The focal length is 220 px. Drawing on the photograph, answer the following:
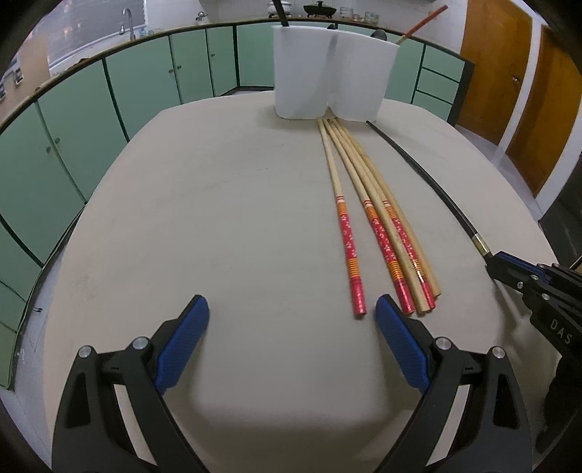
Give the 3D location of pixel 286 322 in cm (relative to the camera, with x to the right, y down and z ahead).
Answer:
(-0.3, 4.4, 11.1)

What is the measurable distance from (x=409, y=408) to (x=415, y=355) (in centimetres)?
4.9

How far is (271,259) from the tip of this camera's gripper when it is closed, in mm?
26

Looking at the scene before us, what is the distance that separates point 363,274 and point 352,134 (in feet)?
0.590

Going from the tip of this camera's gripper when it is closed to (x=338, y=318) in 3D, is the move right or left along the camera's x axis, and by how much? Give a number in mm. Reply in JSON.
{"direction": "right", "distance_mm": 25}

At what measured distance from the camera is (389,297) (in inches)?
4.20

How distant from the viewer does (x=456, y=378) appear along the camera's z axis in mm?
48

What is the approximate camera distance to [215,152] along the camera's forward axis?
0.206m

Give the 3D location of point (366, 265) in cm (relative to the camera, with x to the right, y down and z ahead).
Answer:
(4.6, 1.6, 13.2)

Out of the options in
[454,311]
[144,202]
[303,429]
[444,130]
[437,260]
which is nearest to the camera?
[303,429]

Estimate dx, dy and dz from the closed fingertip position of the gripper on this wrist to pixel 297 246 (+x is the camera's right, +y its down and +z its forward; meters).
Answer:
(0.003, -0.030, 0.009)

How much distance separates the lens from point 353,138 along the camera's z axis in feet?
0.721

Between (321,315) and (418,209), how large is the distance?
0.121 m

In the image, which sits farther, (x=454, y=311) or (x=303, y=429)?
(x=454, y=311)

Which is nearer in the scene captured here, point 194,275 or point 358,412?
point 358,412

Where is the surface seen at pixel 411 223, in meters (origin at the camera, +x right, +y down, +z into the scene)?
(0.092, -0.011, 0.154)

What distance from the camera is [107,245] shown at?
0.447 feet

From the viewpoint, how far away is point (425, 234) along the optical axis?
14.8 cm

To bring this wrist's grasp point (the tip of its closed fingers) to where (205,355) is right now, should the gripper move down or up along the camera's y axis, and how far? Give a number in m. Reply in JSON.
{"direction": "down", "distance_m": 0.026}

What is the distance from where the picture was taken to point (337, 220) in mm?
154

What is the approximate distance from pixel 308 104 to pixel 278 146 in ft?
0.266

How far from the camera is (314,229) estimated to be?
0.148 m

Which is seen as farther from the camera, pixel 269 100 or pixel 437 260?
pixel 269 100

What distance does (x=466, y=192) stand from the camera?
0.185m

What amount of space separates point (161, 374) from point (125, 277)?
0.097m

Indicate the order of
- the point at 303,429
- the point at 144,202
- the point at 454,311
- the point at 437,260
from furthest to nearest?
the point at 144,202 > the point at 437,260 > the point at 454,311 > the point at 303,429

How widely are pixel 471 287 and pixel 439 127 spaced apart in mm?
313
